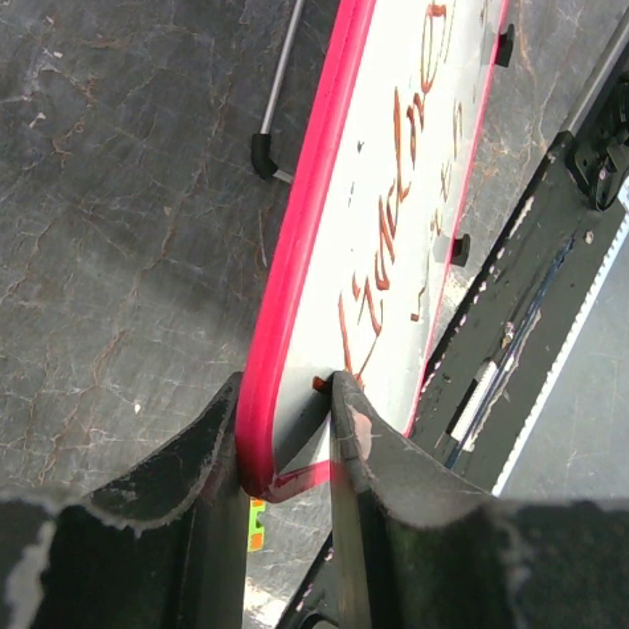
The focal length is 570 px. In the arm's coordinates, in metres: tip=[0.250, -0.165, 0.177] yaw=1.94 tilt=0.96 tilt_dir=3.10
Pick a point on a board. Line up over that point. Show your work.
Board: pixel (347, 318)
Spot straight below the gripper: (127, 340)
Offset right in the picture ≈ 0.010 m
Offset up in the picture ≈ 0.018 m
Picture right, in the arm's axes = (cos(yaw), sin(yaw)) = (cos(1.94), sin(1.94)) = (-0.361, 0.933)
Picture up, in the arm's axes = (-sin(yaw), cos(yaw)) = (-0.933, -0.361)
Move = offset right × picture right + offset up × picture up = 0.010 × (-0.361, 0.933) + 0.018 × (-0.933, -0.361) = (-0.020, 0.003) m
New position = tip + move = (0.250, -0.165) + (-0.020, 0.003) = (0.230, -0.162) m
Length of the move = √((-0.020)² + 0.003²) = 0.02022 m
Lined up to begin with (within 0.02 m)? 0.02022 ≥ 0.02, so no
